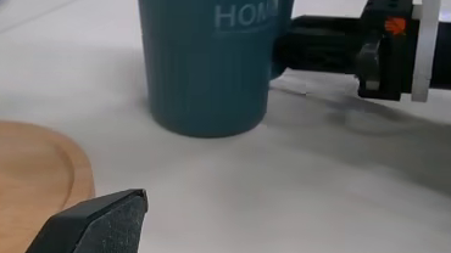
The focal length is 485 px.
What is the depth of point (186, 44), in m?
0.246
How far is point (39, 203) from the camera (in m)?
0.209
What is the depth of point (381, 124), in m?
0.318
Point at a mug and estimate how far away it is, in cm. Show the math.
Location: (206, 37)
Edge pixels: (143, 39), (276, 39)
Size in the image = 276 - 143 = 133 px
Real size: about 7.3 cm
Distance from the camera = focal length * real size / size in the image = 485 * 7.3 / 133 = 26.6 cm
